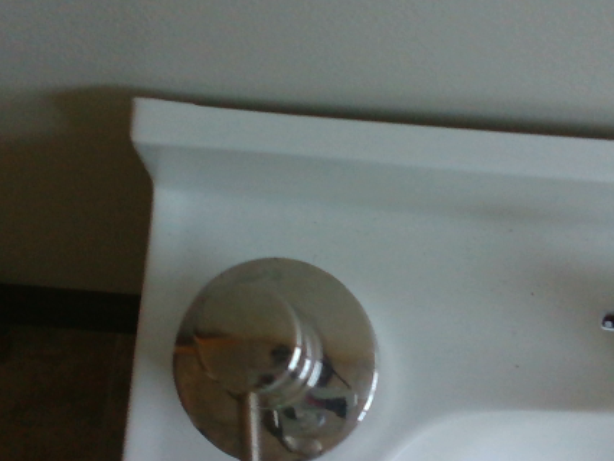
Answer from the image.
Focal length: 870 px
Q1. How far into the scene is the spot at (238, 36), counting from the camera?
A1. 31.0 cm

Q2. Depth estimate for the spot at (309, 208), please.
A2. 41.4 cm

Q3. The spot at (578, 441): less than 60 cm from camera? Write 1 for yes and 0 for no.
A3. 1

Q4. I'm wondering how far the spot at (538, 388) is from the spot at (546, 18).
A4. 18.9 cm

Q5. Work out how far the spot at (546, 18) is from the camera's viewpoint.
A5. 27.7 cm

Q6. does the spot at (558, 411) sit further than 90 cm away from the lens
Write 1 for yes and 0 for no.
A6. 0

